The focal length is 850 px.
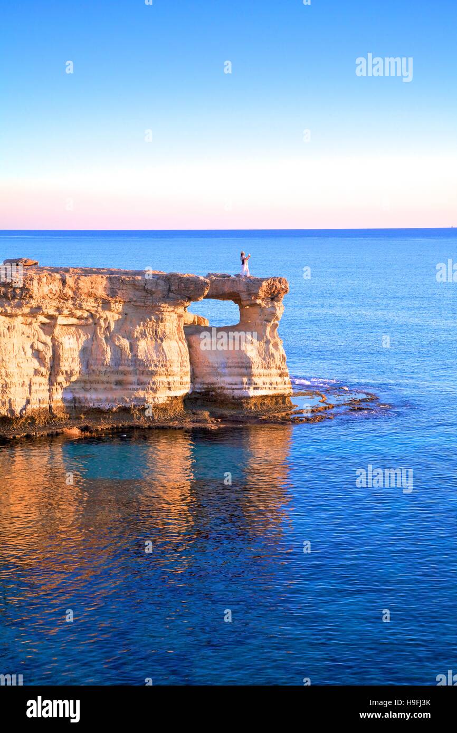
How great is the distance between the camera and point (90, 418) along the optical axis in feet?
174

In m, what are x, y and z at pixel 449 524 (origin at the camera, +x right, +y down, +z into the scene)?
(9.93, 7.11, 37.94)

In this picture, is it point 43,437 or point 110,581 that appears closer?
point 110,581

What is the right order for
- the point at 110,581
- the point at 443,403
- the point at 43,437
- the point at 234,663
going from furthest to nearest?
the point at 443,403, the point at 43,437, the point at 110,581, the point at 234,663

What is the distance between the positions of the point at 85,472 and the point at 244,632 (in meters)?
18.4

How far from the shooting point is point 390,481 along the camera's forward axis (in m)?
44.3

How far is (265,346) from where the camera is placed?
56.1m

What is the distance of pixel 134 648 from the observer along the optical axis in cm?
2758

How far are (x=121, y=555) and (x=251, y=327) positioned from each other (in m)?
24.8

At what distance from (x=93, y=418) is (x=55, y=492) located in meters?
11.8

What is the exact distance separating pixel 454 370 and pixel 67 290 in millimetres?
39140

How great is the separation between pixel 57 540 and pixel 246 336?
23657mm

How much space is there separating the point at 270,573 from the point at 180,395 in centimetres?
2342

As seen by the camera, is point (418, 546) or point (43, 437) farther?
point (43, 437)

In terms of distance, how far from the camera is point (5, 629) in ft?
93.8

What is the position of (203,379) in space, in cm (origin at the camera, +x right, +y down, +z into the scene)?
(-166, 85, 5591)

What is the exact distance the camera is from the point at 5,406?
1976 inches

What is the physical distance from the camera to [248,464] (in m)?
46.7

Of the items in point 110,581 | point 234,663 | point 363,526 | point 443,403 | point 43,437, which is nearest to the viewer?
point 234,663

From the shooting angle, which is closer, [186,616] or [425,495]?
[186,616]

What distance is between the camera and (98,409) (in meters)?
52.9

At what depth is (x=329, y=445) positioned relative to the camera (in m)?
50.4
